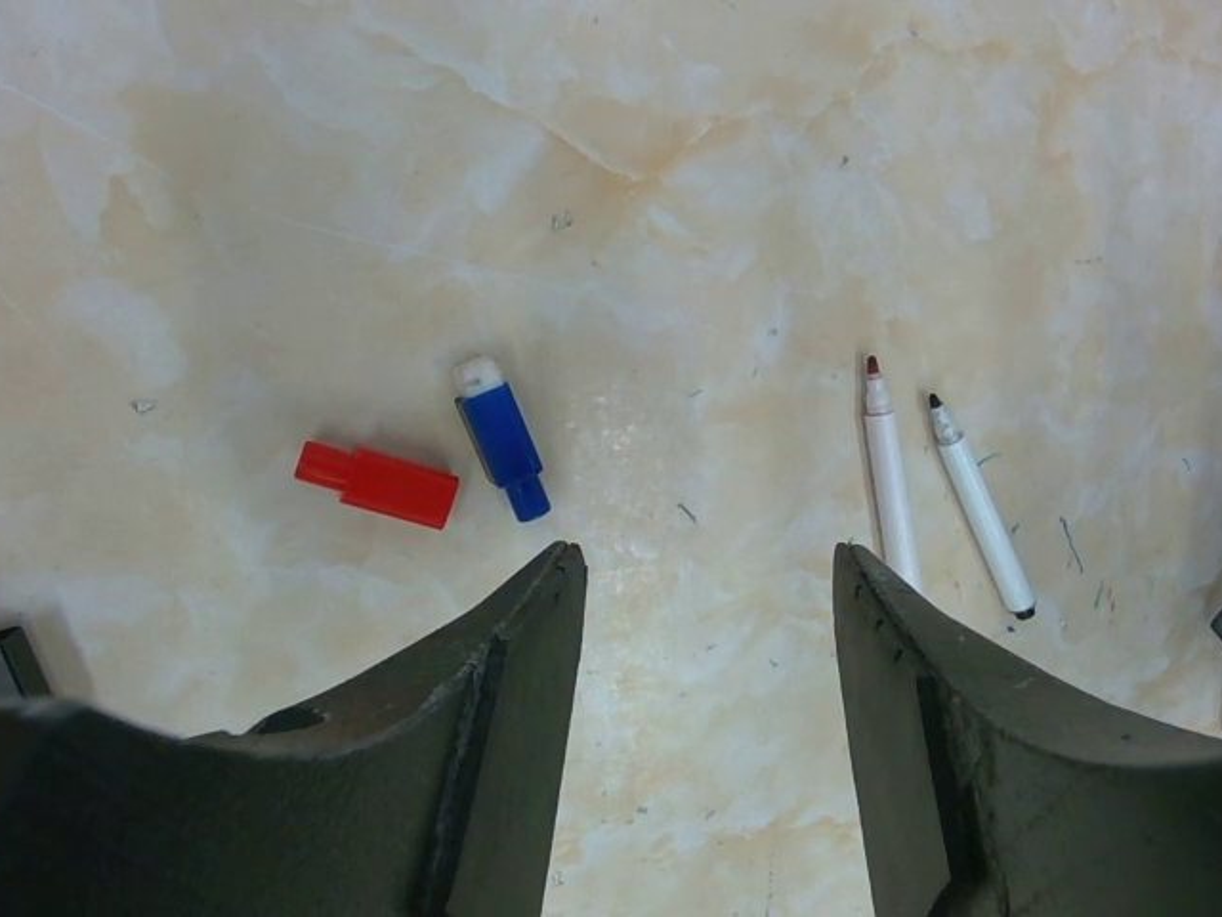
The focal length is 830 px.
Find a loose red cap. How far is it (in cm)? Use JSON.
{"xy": [379, 482], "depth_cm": 18.4}
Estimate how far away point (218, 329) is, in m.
0.176
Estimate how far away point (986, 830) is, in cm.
6.8
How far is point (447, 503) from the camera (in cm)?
19.0
